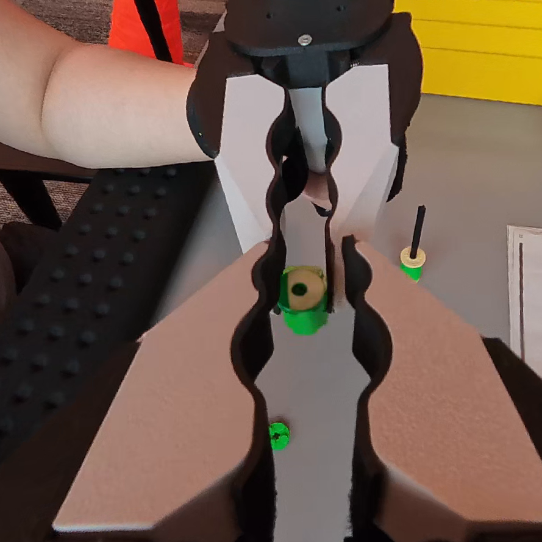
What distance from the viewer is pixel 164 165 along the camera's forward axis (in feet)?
1.363

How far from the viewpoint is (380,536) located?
0.262m

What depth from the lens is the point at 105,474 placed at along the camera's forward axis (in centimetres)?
7.2

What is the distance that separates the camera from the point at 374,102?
0.612 ft

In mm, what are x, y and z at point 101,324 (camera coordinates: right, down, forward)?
(-111, 36, 340)

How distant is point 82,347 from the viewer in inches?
13.08

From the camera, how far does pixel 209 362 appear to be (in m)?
0.091

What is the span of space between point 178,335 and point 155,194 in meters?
0.320

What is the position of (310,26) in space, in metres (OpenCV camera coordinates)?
(0.018, -0.102, 0.208)

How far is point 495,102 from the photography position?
0.448m

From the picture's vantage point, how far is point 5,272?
50.1 centimetres

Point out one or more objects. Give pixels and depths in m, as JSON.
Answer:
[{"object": "black perforated board", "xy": [52, 334], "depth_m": 0.343}, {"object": "yellow bin", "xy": [527, 42], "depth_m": 0.389}]
